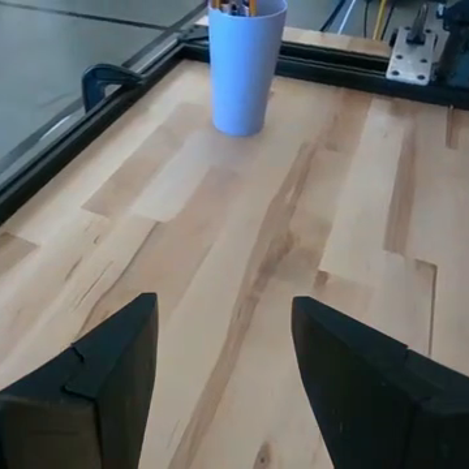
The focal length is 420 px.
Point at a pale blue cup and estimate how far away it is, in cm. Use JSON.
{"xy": [245, 38], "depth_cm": 39.2}
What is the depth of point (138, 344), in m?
0.08
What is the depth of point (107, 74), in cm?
51.9
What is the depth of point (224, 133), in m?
0.48
